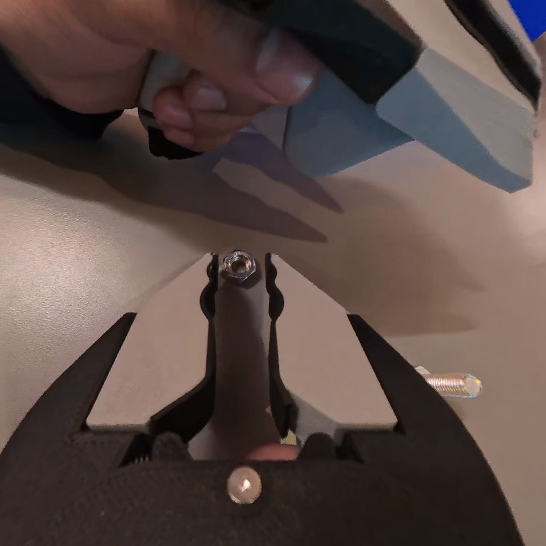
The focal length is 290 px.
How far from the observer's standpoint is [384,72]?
7.0 centimetres

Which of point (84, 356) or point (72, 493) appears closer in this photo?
point (72, 493)

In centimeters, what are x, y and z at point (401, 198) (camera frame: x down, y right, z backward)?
(-4.8, 8.2, -20.4)

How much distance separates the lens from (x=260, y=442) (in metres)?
0.136

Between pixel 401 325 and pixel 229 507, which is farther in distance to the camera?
pixel 401 325

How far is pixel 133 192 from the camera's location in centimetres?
16.6

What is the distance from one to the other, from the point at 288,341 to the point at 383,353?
0.085ft

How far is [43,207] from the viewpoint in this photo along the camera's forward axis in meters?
0.151

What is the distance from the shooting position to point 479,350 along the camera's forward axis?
0.177m

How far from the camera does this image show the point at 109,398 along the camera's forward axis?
0.063m

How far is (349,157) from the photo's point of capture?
10.7 centimetres

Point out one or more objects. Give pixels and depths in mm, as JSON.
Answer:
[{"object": "small silver hex nut", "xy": [238, 269], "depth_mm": 158}, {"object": "grey table", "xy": [7, 275], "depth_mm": 136}, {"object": "silver bolt", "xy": [452, 386], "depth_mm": 134}]

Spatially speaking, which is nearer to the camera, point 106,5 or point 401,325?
point 106,5

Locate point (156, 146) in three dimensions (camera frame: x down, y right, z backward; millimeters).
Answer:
(-65, -61, -148)

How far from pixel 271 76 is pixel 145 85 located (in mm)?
71

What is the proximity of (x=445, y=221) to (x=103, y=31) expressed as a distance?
20.5 cm

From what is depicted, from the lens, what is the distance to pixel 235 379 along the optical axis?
14.3 cm
